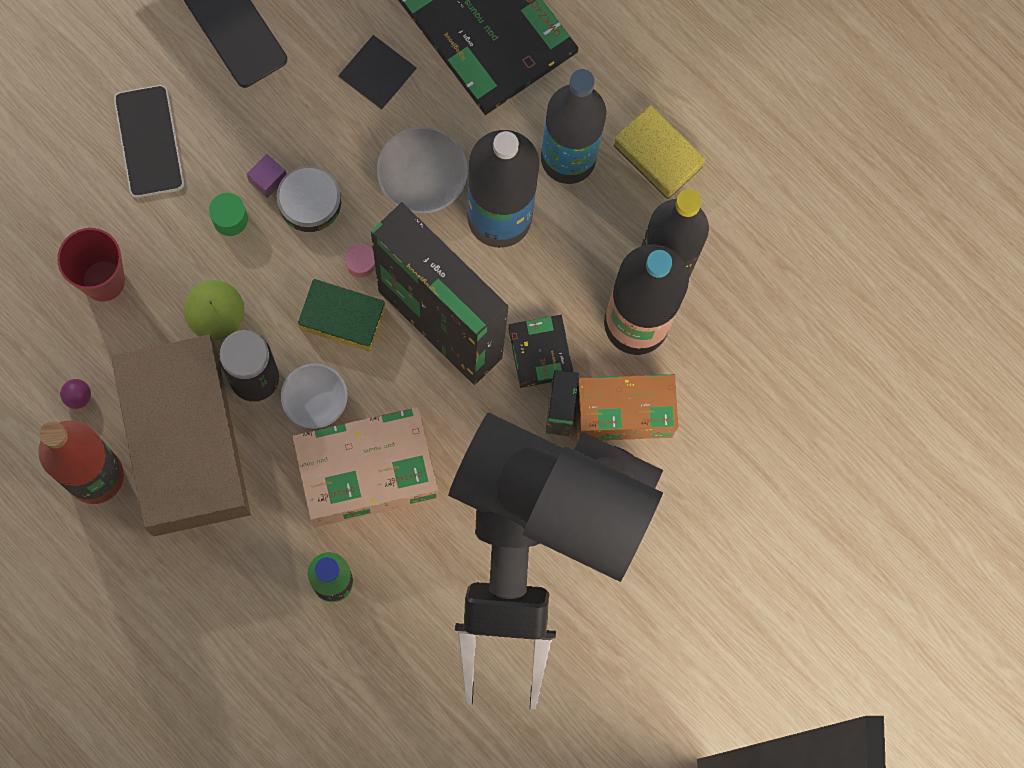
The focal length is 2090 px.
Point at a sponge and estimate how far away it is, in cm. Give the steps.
Pixel: (659, 152)
Edges: (630, 123), (688, 180)
Apparent size = √((688 - 630)² + (180 - 123)²) = 81 px
True size ≈ 11.0 cm
Distance from the camera = focal length × true size / apparent size = 2090 × 11.0 / 81 = 283.8 cm
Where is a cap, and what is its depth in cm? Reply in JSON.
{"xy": [360, 260], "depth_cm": 278.2}
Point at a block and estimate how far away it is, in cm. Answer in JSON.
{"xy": [266, 175], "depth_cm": 279.1}
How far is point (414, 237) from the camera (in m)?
2.513
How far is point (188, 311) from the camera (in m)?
2.724
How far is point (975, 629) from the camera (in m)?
2.730
